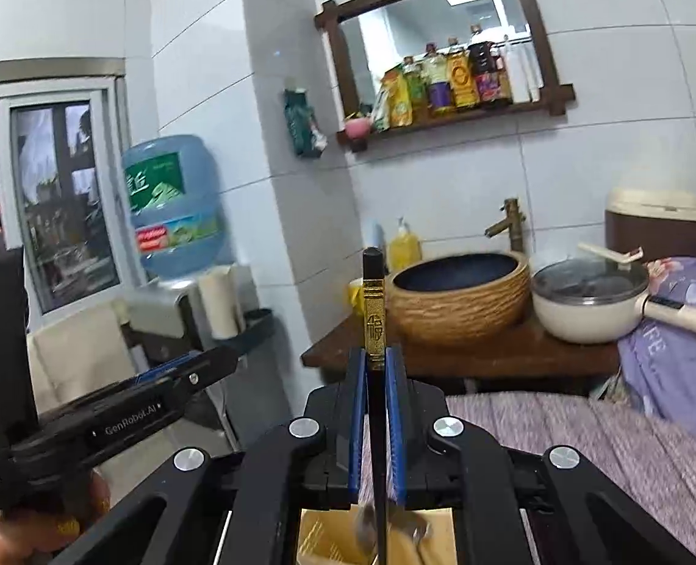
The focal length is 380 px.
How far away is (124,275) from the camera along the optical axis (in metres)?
1.067

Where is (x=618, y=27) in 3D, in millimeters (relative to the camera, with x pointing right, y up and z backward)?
(772, 733, -680)

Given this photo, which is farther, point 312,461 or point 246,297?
point 246,297

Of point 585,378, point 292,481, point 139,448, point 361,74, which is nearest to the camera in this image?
point 292,481

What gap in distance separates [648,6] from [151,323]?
173.2 cm

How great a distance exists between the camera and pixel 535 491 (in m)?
0.062

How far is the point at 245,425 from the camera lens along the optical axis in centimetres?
102.9

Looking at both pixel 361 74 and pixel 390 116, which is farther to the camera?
pixel 361 74

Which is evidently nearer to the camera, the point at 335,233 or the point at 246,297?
the point at 246,297

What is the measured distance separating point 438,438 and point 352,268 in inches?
46.63

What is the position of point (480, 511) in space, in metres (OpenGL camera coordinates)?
(0.022, -0.041, -0.054)

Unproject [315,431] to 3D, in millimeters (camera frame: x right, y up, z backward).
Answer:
(-8, -34, -80)

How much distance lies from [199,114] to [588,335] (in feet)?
3.909

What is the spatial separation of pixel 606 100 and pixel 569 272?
550 millimetres

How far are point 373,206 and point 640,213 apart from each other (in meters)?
0.852

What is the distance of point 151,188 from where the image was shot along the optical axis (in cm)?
86.5

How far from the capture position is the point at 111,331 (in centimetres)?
99.2

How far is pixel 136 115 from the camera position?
3.467 feet

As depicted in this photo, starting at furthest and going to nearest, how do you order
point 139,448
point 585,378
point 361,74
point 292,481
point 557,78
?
point 361,74, point 139,448, point 557,78, point 585,378, point 292,481

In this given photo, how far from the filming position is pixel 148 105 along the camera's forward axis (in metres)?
1.089

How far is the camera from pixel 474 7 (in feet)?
2.905

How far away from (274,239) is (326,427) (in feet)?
3.118

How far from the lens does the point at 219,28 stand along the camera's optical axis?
2.889ft
